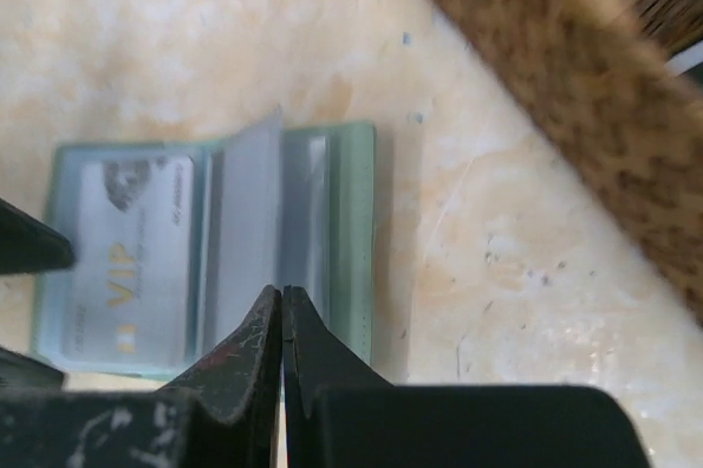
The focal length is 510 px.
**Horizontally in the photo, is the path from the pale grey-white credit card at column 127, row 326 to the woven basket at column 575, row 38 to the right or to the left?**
Right

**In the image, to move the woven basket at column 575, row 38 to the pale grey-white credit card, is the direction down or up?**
Down

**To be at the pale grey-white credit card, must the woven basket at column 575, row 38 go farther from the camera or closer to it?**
Farther

